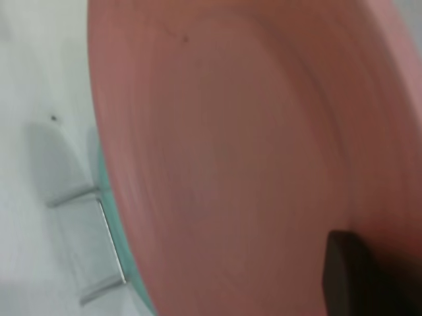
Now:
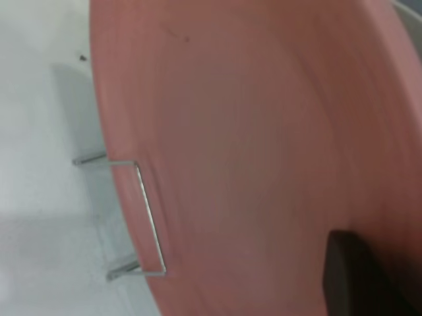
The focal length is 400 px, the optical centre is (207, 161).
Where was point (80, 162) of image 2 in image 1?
[53, 204]
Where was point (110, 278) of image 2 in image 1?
[83, 303]
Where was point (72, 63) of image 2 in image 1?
[44, 122]
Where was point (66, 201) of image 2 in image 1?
[42, 239]
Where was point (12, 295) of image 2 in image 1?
out of view
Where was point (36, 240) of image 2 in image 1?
[17, 274]
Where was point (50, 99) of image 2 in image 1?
[26, 153]
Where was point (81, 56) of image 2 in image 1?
[52, 117]
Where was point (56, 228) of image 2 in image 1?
[34, 262]
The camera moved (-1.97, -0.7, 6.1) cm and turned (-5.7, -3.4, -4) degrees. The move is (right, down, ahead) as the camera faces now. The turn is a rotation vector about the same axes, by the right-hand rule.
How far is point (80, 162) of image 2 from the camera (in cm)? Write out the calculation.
Match in image 1: (53, 204)
Lens distortion: small
Corrected for the turn = (53, 204) rotated by (5.7, 3.4, 4) degrees = (79, 154)
Parallax in y = 154 - 162 = -8 px, too small to triangulate
Estimated depth: about 29.2 cm
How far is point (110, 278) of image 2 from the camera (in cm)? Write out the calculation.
Match in image 1: (83, 303)
Lens distortion: small
Corrected for the turn = (83, 303) rotated by (5.7, 3.4, 4) degrees = (104, 250)
Parallax in y = 250 - 278 = -28 px
Pixels from centre = 250 - 161 = 89 px
Depth = (focal length * move down - pixels from centre * move ahead) / parallax = (400 * (-0.7) - 89 * 6.1) / (-28) = (-280 - 542.9) / (-28) = -822.9 / (-28) = 29.4 cm
